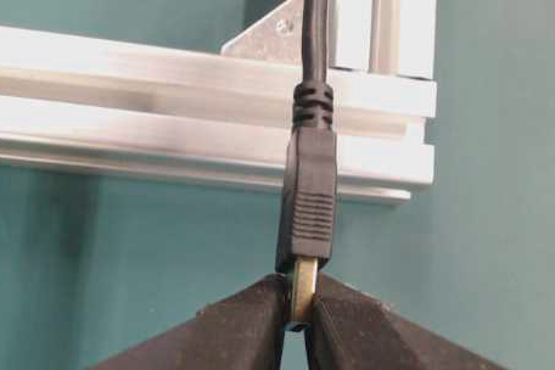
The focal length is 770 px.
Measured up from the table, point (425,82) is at 2.9 centimeters.
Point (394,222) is 0.0 centimeters above the table.
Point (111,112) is 3.0 centimeters above the table.
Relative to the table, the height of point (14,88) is 2.1 centimeters.
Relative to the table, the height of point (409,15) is 2.5 centimeters.
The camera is 22.2 centimeters above the table.
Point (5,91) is 2.0 centimeters above the table.
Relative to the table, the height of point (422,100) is 2.8 centimeters.
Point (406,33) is 2.6 centimeters above the table.
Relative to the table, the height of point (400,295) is 0.0 centimeters.
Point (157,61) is 3.0 centimeters above the table.
